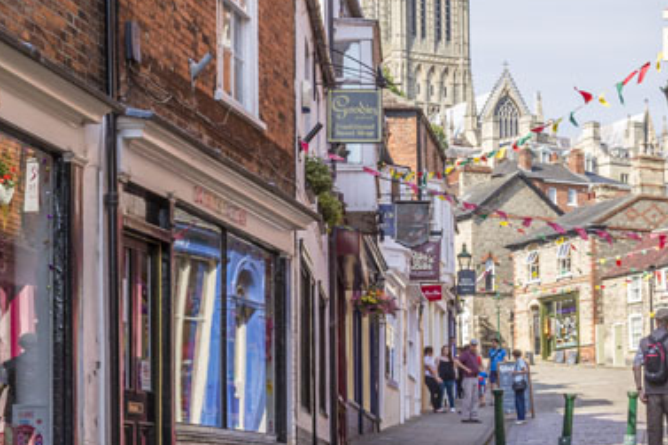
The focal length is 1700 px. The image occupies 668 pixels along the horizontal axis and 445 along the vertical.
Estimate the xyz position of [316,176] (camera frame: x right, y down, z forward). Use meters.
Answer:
(-0.20, -0.53, 19.53)

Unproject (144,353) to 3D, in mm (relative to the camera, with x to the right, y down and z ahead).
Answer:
(-1357, 938, 12184)

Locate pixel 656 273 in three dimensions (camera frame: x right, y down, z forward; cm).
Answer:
(1336, 212, 7118)

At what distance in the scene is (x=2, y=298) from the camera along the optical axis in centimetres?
976

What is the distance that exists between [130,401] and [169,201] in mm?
1600

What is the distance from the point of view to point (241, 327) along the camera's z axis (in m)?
14.8

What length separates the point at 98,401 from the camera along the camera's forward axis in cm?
1100

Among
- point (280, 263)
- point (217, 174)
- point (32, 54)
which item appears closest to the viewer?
point (32, 54)

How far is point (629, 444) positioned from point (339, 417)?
429 cm

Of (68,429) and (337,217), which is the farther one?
(337,217)

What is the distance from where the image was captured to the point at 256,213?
15138 mm

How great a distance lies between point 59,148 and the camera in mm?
10528

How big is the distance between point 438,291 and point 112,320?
32.1 m

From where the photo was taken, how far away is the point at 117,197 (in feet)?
37.0

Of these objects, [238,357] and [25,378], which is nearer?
[25,378]

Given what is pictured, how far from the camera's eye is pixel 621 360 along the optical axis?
76.8m

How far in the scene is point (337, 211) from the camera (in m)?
20.3

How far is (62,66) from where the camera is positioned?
10.4 metres

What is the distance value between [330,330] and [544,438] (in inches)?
168

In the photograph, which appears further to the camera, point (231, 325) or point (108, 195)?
point (231, 325)

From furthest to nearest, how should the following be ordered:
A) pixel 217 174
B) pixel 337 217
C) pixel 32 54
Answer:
pixel 337 217 → pixel 217 174 → pixel 32 54

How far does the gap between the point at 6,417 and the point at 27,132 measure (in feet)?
5.49

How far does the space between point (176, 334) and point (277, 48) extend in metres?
4.39
